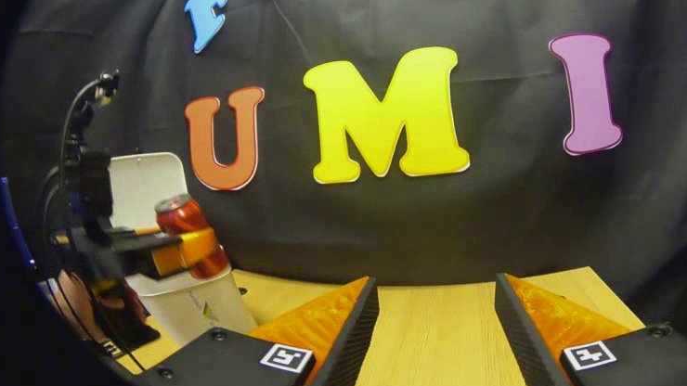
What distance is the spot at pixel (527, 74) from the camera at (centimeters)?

49.6 centimeters

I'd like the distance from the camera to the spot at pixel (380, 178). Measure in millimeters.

675 millimeters

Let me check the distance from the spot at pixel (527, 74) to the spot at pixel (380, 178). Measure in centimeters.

42.6 centimeters

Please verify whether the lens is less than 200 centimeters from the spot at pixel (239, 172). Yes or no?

yes

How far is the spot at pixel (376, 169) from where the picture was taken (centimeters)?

66.9 centimeters

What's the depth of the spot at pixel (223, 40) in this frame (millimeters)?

763 millimeters

